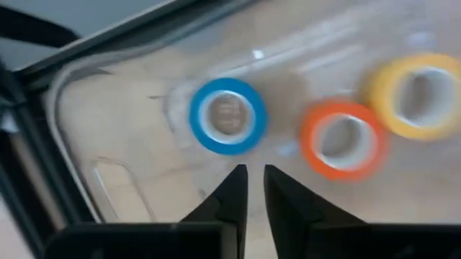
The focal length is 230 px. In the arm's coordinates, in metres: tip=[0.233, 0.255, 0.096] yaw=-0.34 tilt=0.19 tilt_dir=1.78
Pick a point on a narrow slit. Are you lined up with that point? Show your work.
Narrow slit: pixel (253, 178)
Where the gripper would land: (255, 139)
Gap right in the image ≈ -0.001 m
Gap up in the image ≈ -0.045 m
Image right, in the arm's axes = (cos(yaw), sin(yaw)) = (cos(-0.34), sin(-0.34)) = (0.943, -0.333)
Image up, in the arm's axes = (-sin(yaw), cos(yaw)) = (0.333, 0.943)
Move = gap right * image right + gap up * image up = -0.001 * (0.943, -0.333) + (-0.045) * (0.333, 0.943) = (-0.016, -0.042) m
New position = tip + move = (0.233, 0.255) + (-0.016, -0.042) = (0.217, 0.213) m
Distance to move = sqrt((-0.016)^2 + (-0.042)^2) = 0.045 m
Lined up (within 0.02 m)? 0.045 >= 0.02, so no
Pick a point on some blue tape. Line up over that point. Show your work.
Blue tape: pixel (228, 116)
Where the gripper would land: (255, 139)
Gap right in the image ≈ -0.024 m
Gap up in the image ≈ 0.014 m
Image right, in the arm's axes = (cos(yaw), sin(yaw)) = (cos(-0.34), sin(-0.34)) = (0.943, -0.333)
Image up, in the arm's axes = (-sin(yaw), cos(yaw)) = (0.333, 0.943)
Move = gap right * image right + gap up * image up = -0.024 * (0.943, -0.333) + 0.014 * (0.333, 0.943) = (-0.018, 0.021) m
New position = tip + move = (0.233, 0.255) + (-0.018, 0.021) = (0.215, 0.276) m
Distance to move = sqrt((-0.018)^2 + 0.021^2) = 0.028 m
Lined up before moving (within 0.02 m)? 0.028 >= 0.02, so no
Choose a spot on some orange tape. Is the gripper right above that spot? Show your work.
Orange tape: pixel (342, 139)
Where the gripper would land: (255, 139)
Gap right in the image ≈ 0.071 m
Gap up in the image ≈ -0.002 m
Image right, in the arm's axes = (cos(yaw), sin(yaw)) = (cos(-0.34), sin(-0.34)) = (0.943, -0.333)
Image up, in the arm's axes = (-sin(yaw), cos(yaw)) = (0.333, 0.943)
Move = gap right * image right + gap up * image up = 0.071 * (0.943, -0.333) + (-0.002) * (0.333, 0.943) = (0.066, -0.026) m
New position = tip + move = (0.233, 0.255) + (0.066, -0.026) = (0.299, 0.229) m
Distance to move = sqrt(0.066^2 + (-0.026)^2) = 0.071 m
Lined up (within 0.02 m)? 0.071 >= 0.02, so no
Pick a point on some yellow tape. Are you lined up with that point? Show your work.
Yellow tape: pixel (414, 94)
Where the gripper would land: (255, 139)
Gap right in the image ≈ 0.116 m
Gap up in the image ≈ 0.035 m
Image right, in the arm's axes = (cos(yaw), sin(yaw)) = (cos(-0.34), sin(-0.34)) = (0.943, -0.333)
Image up, in the arm's axes = (-sin(yaw), cos(yaw)) = (0.333, 0.943)
Move = gap right * image right + gap up * image up = 0.116 * (0.943, -0.333) + 0.035 * (0.333, 0.943) = (0.121, -0.006) m
New position = tip + move = (0.233, 0.255) + (0.121, -0.006) = (0.354, 0.249) m
Distance to move = sqrt(0.121^2 + (-0.006)^2) = 0.121 m
Lined up (within 0.02 m)? 0.121 >= 0.02, so no
